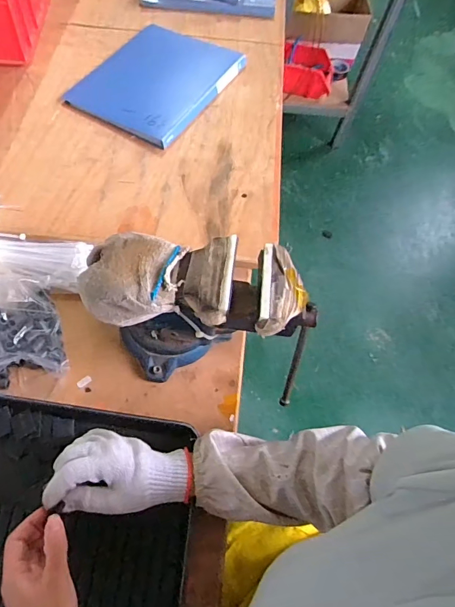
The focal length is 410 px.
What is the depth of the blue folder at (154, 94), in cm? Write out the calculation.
Endpoints: (62, 99), (246, 58)
True span ≈ 37.4 cm
Apparent span = √((246 − 62)² + (99 − 58)²) = 189 px
Depth = focal length × true span ÷ apparent span = 410 × 37.4 ÷ 189 = 81.1 cm
